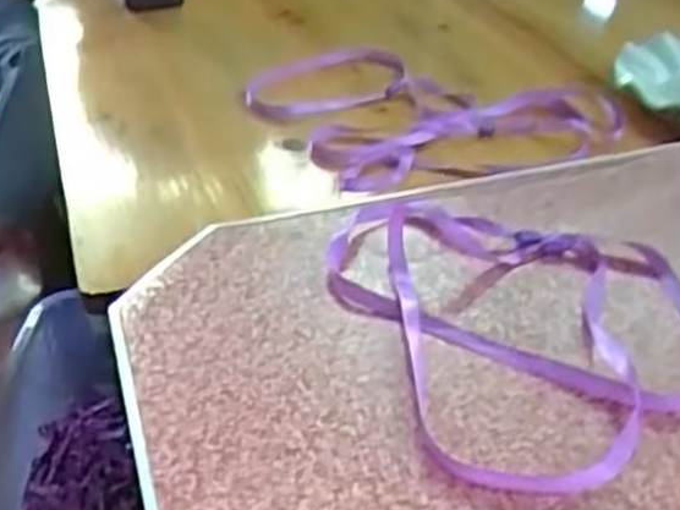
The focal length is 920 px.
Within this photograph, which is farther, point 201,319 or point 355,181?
point 355,181

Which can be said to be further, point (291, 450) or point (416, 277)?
point (416, 277)

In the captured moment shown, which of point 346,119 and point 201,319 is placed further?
point 346,119

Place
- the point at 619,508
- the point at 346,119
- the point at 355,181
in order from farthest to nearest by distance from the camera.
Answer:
the point at 346,119 > the point at 355,181 > the point at 619,508

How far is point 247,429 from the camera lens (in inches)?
16.19

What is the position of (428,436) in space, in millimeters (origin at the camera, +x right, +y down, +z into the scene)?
(39, 80, 405)

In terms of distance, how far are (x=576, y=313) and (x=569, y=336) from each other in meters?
0.019

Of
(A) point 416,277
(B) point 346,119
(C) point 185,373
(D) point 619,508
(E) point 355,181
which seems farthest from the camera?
(B) point 346,119

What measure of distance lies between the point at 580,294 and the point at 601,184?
0.375ft

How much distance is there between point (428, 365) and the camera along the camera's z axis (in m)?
0.441

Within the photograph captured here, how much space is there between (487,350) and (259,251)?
147mm

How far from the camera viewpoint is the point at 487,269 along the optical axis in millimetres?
507

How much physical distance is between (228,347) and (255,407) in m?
0.046

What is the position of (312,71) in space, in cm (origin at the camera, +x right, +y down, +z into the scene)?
(-2.2, -15.0, 75.3)

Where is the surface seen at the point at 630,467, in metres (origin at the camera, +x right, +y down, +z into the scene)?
(0.122, 0.089, 0.383)

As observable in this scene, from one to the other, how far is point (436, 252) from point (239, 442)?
0.563 feet

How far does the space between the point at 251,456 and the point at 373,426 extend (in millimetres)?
56

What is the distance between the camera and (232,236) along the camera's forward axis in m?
0.536

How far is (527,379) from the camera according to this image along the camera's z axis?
43.1 centimetres

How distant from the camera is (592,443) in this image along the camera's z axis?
39.8cm

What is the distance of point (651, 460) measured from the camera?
38.8 cm

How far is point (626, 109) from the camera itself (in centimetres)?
67.8

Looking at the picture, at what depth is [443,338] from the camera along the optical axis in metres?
0.456
